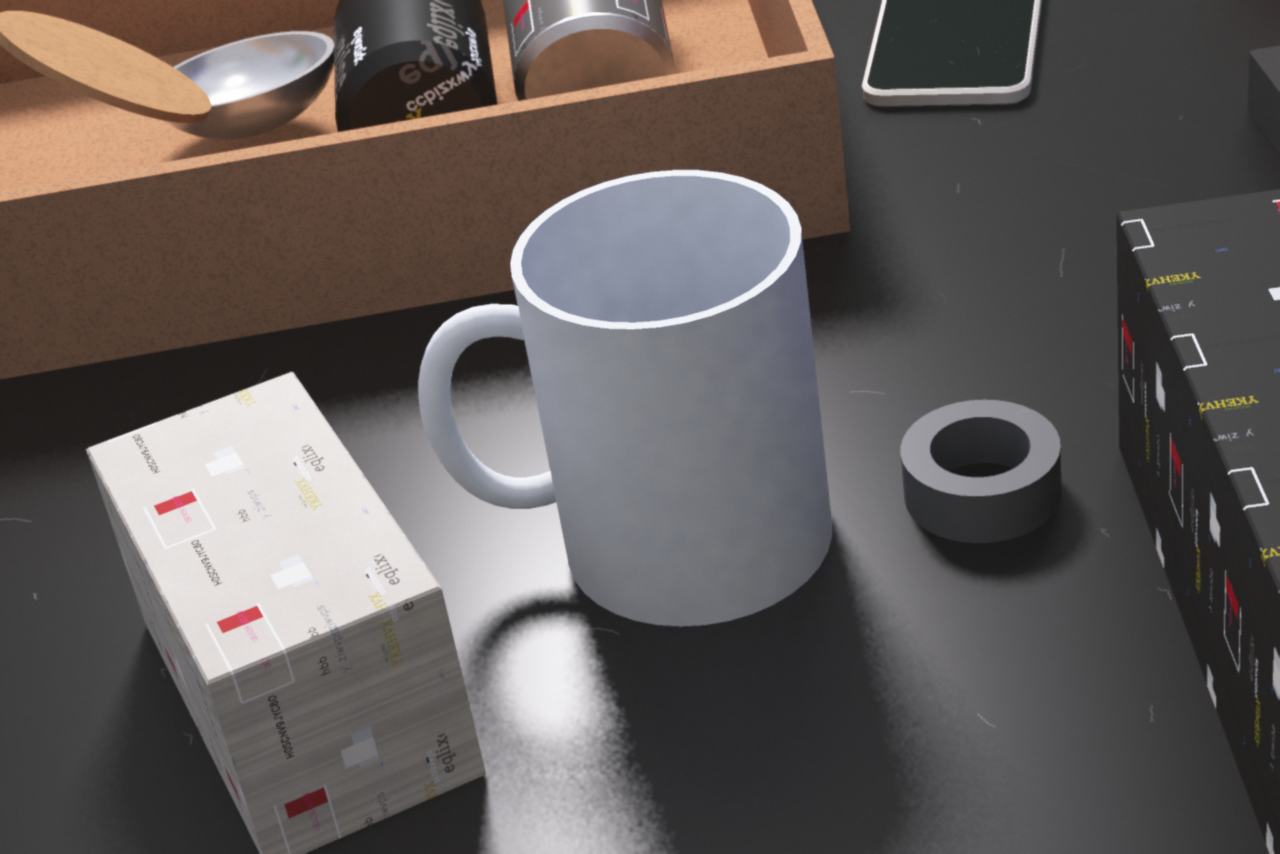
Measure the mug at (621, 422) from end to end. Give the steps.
Actual size ≈ 13.6 cm
Edge pixels: (596, 186), (642, 621)
Size in pixels = √((642 − 596)² + (621 − 186)²) = 437 px
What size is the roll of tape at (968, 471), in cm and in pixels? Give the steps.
Actual size ≈ 4.9 cm
Edge pixels: (902, 471), (1060, 471)
Size in pixels = 1060 − 902 = 158 px
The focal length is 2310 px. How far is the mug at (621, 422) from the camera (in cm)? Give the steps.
Depth = focal length × actual size / size in pixels = 2310 × 13.6 / 437 = 71.9 cm
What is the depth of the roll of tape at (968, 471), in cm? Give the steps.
Depth = focal length × actual size / size in pixels = 2310 × 4.9 / 158 = 71.6 cm
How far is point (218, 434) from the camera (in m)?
0.707
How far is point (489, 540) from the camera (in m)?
0.766
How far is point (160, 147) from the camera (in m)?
1.015
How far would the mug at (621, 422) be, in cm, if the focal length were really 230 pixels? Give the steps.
Depth = focal length × actual size / size in pixels = 230 × 13.6 / 437 = 7.2 cm
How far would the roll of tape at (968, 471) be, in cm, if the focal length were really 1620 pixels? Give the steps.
Depth = focal length × actual size / size in pixels = 1620 × 4.9 / 158 = 50.2 cm
